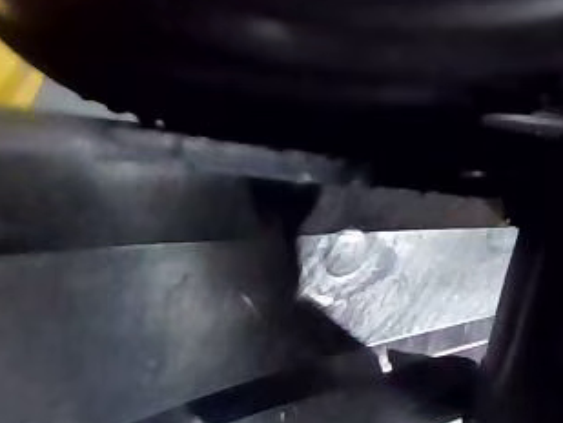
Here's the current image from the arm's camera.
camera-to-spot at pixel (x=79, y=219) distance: 6.5 centimetres
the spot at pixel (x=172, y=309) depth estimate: 7.3 centimetres
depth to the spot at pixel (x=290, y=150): 7.0 centimetres
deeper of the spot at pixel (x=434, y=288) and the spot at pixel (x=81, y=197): the spot at pixel (x=434, y=288)
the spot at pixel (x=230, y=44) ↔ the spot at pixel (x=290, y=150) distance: 1.7 centimetres
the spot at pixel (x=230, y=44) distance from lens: 5.5 centimetres
